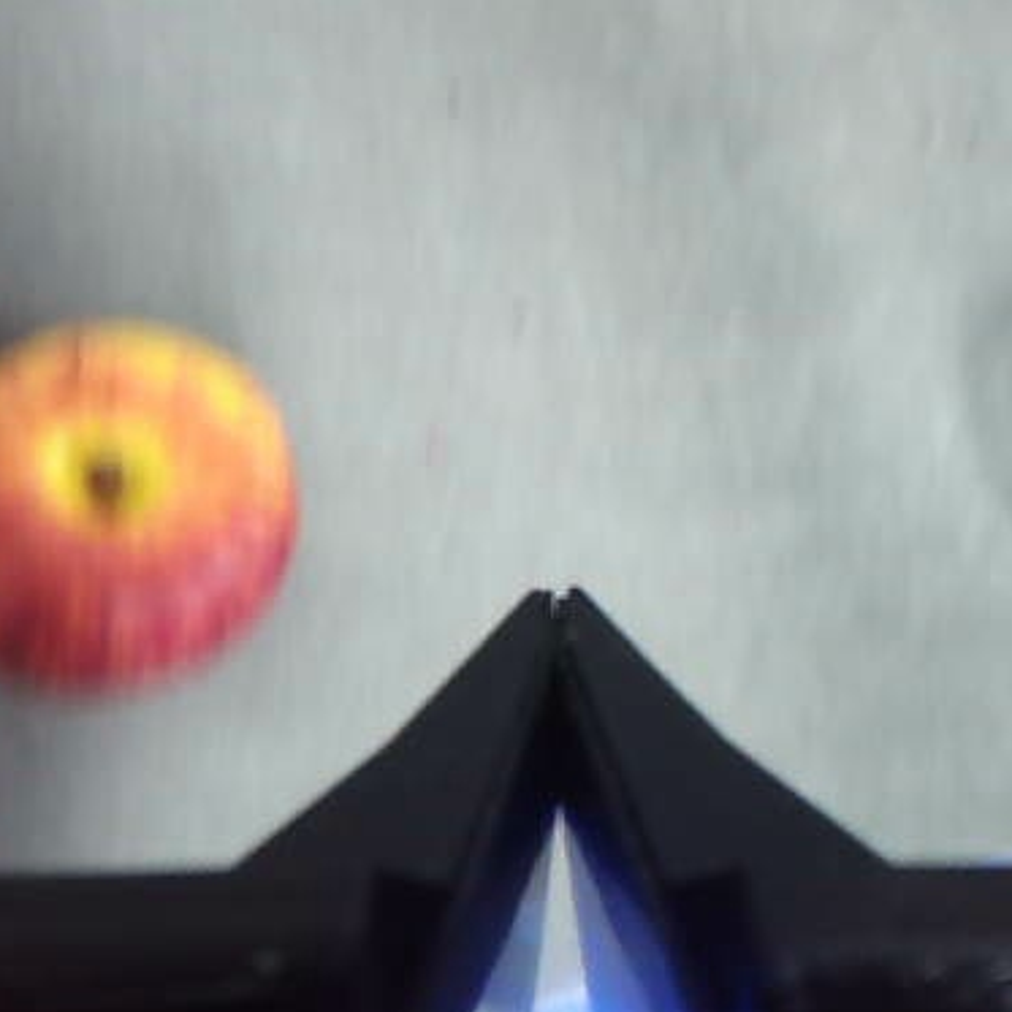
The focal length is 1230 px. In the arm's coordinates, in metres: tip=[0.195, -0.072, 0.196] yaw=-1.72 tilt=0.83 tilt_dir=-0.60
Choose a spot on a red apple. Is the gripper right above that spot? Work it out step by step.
Red apple: at (104, 503)
Spot straight below the gripper: (202, 783)
Error right in the image ≈ -0.035 m
Error up in the image ≈ 0.045 m
Image right, in the arm's axes = (cos(yaw), sin(yaw)) = (cos(-1.72), sin(-1.72)) = (-0.149, -0.989)
Image up, in the arm's axes = (-sin(yaw), cos(yaw)) = (0.989, -0.149)
Move = error right × image right + error up × image up = -0.035 × (-0.149, -0.989) + 0.045 × (0.989, -0.149) = (0.050, 0.028) m
Target = tip + move = (0.195, -0.072) + (0.050, 0.028) = (0.245, -0.044) m
Length of the move = √(0.050² + 0.028²) = 0.057 m
Lined up (within 0.02 m)? 0.057 ≥ 0.02, so no
